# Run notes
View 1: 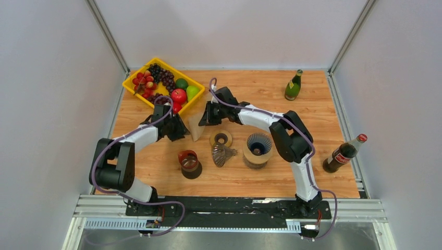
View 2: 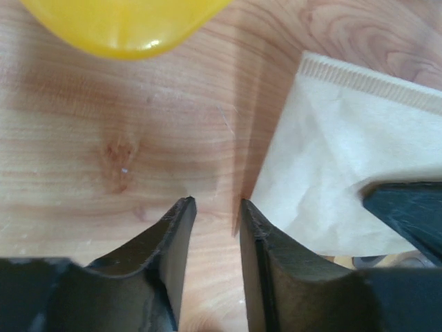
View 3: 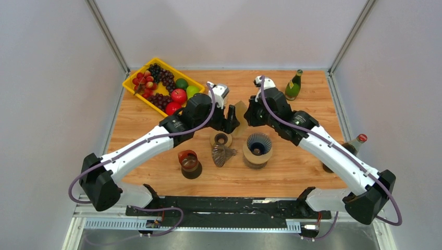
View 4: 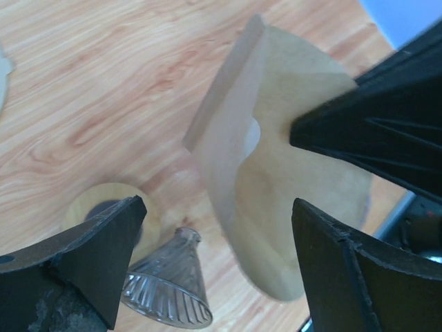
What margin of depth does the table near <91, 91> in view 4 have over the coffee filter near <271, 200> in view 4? approximately 8.5 inches
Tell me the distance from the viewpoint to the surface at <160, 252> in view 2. approximately 3.2 inches
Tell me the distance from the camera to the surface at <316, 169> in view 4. approximately 5.8 inches
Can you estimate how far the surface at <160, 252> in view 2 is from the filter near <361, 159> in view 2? approximately 4.1 inches
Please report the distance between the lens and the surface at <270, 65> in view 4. approximately 4.4 inches
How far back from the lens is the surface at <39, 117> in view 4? approximately 13.2 inches
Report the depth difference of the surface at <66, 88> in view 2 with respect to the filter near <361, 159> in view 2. approximately -1.2 inches
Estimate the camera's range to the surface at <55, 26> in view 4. approximately 14.2 inches
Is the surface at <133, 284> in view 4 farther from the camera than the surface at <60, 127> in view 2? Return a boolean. true
